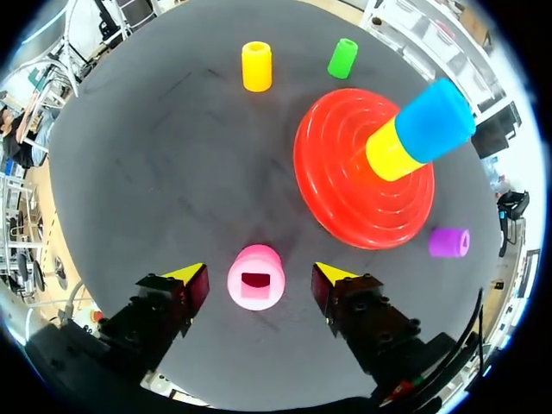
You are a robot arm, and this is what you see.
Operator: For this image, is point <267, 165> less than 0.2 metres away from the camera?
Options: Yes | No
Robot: Yes
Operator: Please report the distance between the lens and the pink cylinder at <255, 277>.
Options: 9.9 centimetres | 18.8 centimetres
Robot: 9.9 centimetres
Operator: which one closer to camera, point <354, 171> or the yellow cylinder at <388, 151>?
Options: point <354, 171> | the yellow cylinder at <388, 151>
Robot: the yellow cylinder at <388, 151>
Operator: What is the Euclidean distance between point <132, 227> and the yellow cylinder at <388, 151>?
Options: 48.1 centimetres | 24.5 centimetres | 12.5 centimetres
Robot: 24.5 centimetres
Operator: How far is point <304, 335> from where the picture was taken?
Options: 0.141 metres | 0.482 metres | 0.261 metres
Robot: 0.141 metres
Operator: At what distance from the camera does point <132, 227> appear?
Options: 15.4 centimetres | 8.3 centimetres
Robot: 15.4 centimetres
